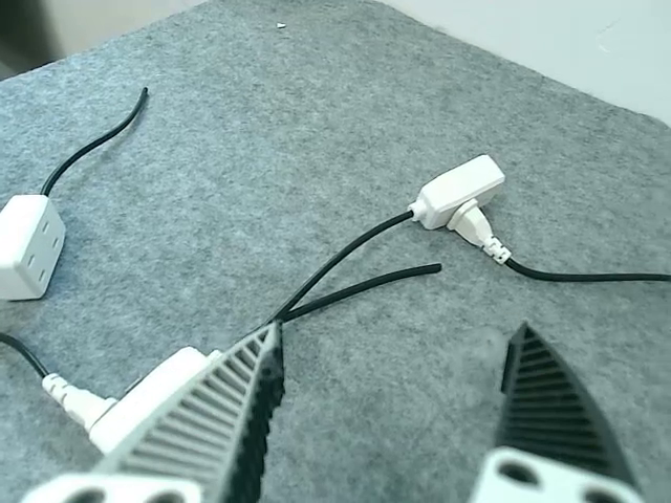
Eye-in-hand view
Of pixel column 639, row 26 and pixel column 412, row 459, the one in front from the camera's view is pixel column 412, row 459.
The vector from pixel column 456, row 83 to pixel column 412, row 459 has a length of 11.4 inches.
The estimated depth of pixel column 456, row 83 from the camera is 14.8 inches.
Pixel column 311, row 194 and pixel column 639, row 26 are 10.6 inches apart.
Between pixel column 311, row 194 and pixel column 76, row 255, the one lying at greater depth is pixel column 311, row 194.
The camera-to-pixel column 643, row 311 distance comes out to 10.0 inches.
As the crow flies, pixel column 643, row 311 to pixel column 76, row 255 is 11.9 inches.
